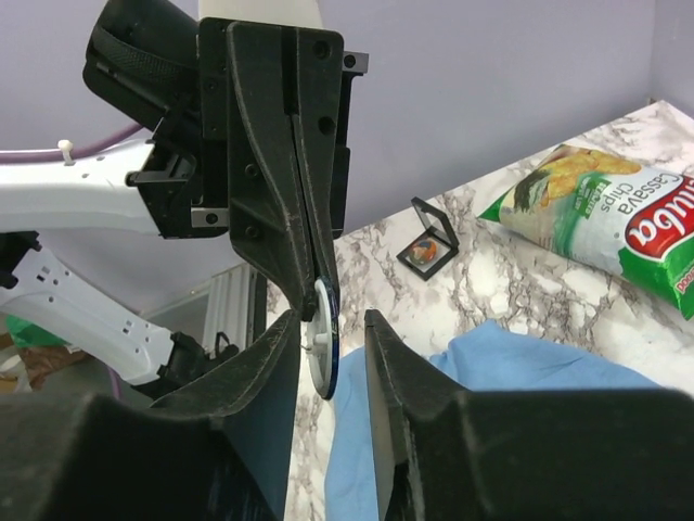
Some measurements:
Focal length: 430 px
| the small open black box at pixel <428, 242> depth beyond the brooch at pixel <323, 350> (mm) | 505 |
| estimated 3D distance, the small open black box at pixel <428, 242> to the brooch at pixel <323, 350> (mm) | 525 |
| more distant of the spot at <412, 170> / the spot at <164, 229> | spot at <412, 170> |
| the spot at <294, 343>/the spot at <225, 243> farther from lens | spot at <225, 243> |
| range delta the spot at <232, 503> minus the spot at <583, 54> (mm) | -561 |
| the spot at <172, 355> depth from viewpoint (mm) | 547 |
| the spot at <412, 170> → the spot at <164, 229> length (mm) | 499 |
